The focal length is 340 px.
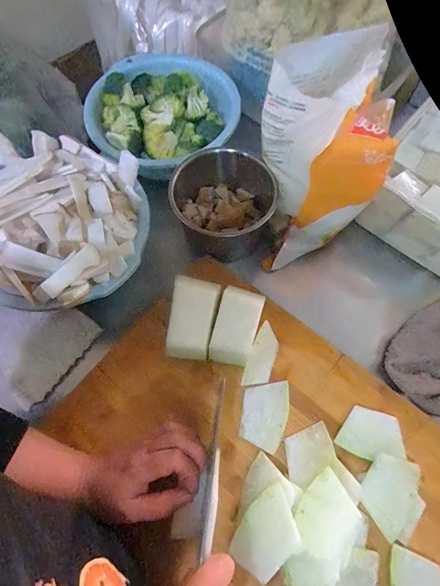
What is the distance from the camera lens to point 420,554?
0.330 meters

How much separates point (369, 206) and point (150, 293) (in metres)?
0.309

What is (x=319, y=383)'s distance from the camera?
0.396 m

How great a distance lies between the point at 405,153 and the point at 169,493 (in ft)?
1.574

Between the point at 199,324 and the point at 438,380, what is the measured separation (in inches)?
11.66

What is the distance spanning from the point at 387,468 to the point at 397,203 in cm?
31.2

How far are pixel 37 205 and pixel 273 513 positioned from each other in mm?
394

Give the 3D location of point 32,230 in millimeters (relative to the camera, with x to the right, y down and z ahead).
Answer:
(-201, -67, 359)

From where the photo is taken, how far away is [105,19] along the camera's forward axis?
711 millimetres

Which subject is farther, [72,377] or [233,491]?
[72,377]

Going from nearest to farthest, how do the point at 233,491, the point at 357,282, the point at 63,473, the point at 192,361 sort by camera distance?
1. the point at 63,473
2. the point at 233,491
3. the point at 192,361
4. the point at 357,282

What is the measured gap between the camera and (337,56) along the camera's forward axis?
1.054 feet

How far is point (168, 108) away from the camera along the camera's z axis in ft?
1.589

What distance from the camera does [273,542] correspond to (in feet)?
1.041

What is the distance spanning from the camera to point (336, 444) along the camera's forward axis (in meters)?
0.370

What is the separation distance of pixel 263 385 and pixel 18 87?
54.8 centimetres

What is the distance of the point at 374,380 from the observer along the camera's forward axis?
1.285ft

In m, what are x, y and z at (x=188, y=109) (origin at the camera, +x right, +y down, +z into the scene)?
(-0.048, -0.278, 0.511)

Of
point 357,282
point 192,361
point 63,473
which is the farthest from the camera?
point 357,282

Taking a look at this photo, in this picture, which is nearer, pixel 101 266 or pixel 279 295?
pixel 101 266

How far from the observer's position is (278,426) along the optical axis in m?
0.377

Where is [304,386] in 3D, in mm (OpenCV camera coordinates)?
(100, 110, 395)

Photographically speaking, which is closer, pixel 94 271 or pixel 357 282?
pixel 94 271
